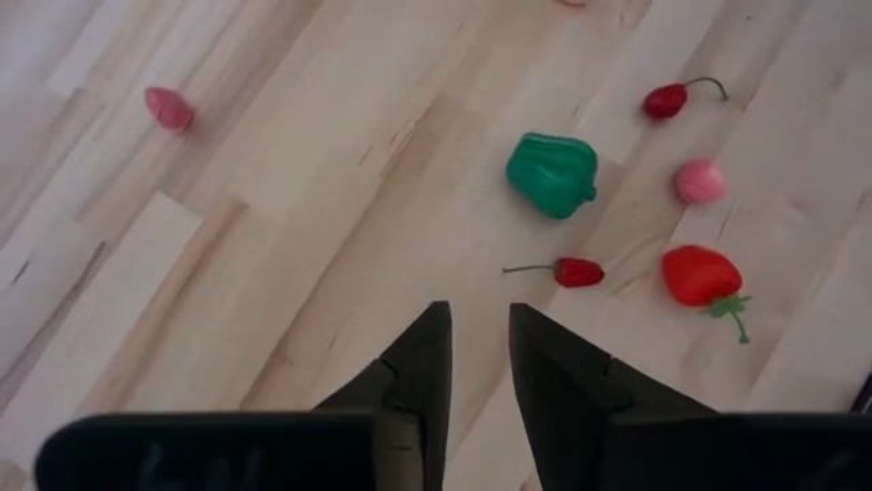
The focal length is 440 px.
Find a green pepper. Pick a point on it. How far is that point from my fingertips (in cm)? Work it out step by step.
Where the fingertips would meet: at (480, 327), depth ≈ 11.0 cm
Green pepper: at (552, 173), depth ≈ 26.0 cm
Forward = object depth - fingertip depth = 26.0 - 11.0 = 15.0 cm
Right of the fingertips ≈ 5.7 cm
Down from the fingertips ≈ -6.4 cm
Distance = sqrt(forward^2 + right^2 + down^2) = sqrt(15.0^2 + 5.7^2 + (-6.4)^2) = 17.3 cm
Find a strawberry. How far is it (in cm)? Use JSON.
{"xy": [698, 274], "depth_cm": 26.2}
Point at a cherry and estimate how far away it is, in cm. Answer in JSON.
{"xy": [668, 98], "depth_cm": 28.6}
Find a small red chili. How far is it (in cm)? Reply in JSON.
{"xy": [572, 270], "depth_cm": 28.4}
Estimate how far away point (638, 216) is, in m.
0.298
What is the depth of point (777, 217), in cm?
29.6
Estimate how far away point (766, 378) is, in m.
0.285
